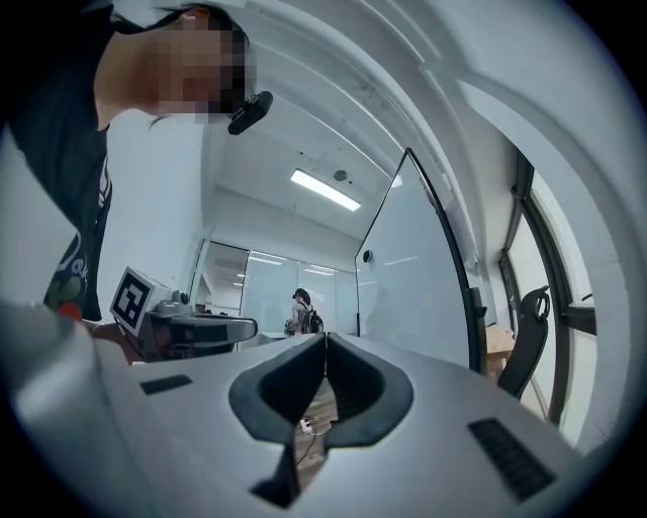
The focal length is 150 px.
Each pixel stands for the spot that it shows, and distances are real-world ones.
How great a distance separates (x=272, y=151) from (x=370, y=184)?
1.849m

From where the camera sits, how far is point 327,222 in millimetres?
3866

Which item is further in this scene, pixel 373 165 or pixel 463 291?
pixel 373 165

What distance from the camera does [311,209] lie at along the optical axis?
3.423m

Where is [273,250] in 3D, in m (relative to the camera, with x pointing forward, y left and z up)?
(3.189, 1.125, 0.164)

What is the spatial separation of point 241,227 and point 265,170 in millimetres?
1244

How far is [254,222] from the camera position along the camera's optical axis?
10.013 feet

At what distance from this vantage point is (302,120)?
1.640 meters

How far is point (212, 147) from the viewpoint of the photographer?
70.80 inches

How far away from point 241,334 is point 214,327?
0.032 m

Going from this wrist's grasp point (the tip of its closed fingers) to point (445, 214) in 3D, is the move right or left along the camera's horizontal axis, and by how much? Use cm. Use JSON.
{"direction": "right", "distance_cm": 35.9}

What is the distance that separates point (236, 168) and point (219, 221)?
1084 millimetres

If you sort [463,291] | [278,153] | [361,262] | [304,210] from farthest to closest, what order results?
1. [304,210]
2. [278,153]
3. [361,262]
4. [463,291]

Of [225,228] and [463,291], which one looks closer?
[463,291]

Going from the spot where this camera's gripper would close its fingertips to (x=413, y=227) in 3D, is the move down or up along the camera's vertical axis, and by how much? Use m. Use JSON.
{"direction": "up", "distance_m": 0.173}

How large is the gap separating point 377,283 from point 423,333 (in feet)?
1.659

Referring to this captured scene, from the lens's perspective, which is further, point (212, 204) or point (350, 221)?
point (350, 221)

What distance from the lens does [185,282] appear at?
6.164 ft

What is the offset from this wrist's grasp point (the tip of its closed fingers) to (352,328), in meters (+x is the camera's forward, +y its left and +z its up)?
(3.721, -0.723, -1.828)

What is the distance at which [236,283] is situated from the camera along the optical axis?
2.729m

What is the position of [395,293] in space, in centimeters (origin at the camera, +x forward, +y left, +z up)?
(70.0, -34.5, -17.7)

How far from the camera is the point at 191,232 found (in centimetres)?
183.2

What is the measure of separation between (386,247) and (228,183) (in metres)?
3.199

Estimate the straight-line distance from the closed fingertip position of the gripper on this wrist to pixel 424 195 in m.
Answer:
0.568

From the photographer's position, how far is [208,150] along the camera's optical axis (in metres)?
1.785

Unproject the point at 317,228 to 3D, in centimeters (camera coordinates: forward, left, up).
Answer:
(391.9, 19.7, 77.8)

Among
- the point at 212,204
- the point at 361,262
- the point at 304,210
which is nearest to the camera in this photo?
the point at 361,262
